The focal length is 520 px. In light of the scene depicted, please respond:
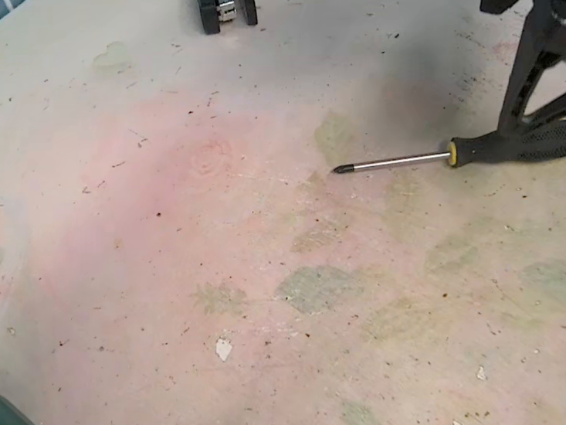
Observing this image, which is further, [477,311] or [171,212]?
[171,212]

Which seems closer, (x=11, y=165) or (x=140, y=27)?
(x=11, y=165)

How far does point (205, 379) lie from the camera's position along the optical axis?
0.284 metres

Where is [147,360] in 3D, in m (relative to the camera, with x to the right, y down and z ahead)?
(-0.079, 0.081, 0.292)

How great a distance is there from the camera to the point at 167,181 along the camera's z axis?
1.207ft

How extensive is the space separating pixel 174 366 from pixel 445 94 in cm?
26.7

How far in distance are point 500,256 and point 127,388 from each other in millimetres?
228

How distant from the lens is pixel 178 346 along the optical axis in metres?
0.296

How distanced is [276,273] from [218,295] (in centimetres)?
3.8

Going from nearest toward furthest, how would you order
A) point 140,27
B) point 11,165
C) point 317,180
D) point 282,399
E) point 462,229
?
point 282,399
point 462,229
point 317,180
point 11,165
point 140,27

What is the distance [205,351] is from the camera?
0.293 m

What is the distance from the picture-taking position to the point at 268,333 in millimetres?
297

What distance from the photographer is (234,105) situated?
0.409m

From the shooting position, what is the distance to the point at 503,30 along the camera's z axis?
43.4 centimetres

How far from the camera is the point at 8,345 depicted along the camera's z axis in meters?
0.302

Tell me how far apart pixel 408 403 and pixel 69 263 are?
224 mm

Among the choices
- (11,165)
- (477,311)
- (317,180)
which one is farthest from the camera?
(11,165)

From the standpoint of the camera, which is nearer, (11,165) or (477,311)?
(477,311)

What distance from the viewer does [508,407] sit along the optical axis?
26.9cm

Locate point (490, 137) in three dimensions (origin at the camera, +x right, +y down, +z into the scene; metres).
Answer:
(0.130, -0.043, 0.344)

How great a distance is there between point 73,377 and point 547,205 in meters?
0.302

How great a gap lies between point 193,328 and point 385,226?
0.133m

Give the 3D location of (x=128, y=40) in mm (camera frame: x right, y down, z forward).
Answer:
(-145, -147, 471)
